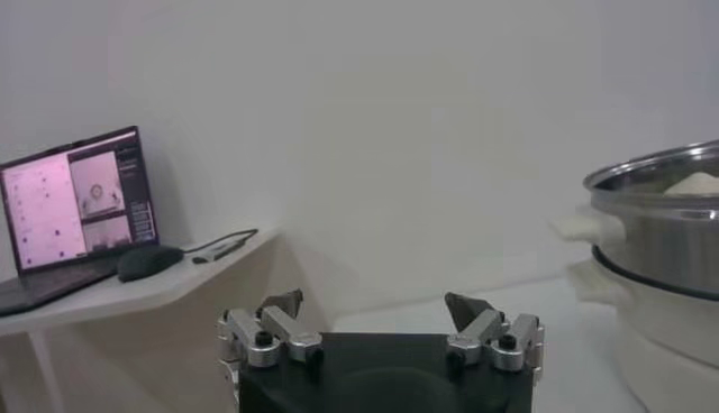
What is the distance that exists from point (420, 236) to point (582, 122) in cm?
34.3

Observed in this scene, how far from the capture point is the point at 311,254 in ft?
2.470

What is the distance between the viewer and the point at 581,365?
0.436m

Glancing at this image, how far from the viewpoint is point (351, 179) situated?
0.715 m

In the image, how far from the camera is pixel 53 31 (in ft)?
2.546

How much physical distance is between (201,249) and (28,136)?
0.553 metres

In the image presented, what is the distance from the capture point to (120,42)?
753 mm

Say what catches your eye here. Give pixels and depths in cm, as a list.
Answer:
- steamer [662,237]: 27.4 cm

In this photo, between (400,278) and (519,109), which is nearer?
(519,109)

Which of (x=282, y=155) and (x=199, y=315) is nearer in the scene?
(x=282, y=155)

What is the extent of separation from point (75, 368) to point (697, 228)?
3.907 feet

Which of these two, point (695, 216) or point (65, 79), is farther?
point (65, 79)

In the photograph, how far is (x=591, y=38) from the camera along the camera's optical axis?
2.007 ft

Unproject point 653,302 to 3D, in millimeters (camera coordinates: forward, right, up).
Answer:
(294, 234, -76)

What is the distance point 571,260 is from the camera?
66.7 centimetres

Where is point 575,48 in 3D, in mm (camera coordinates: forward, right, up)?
(618, 362, 269)

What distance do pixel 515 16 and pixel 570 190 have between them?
316 mm

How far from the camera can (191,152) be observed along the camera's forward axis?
2.504ft
